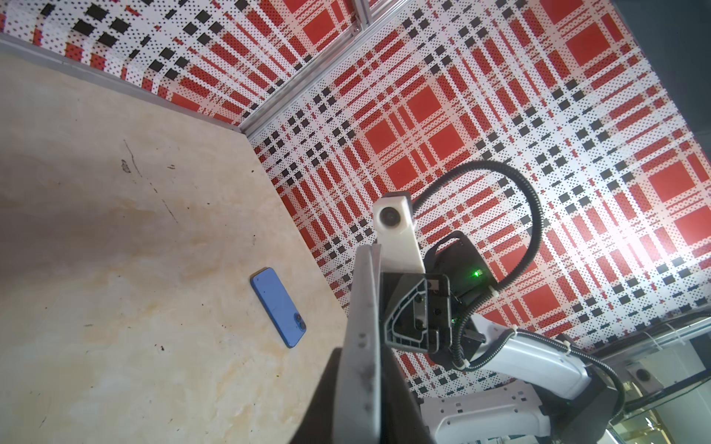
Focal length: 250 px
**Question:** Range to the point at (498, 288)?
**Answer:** Approx. 0.307 meters

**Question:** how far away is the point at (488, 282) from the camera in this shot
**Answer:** Approx. 0.303 meters

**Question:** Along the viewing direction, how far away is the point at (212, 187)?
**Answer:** Approx. 0.506 meters

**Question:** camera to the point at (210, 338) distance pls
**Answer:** Approx. 0.350 meters

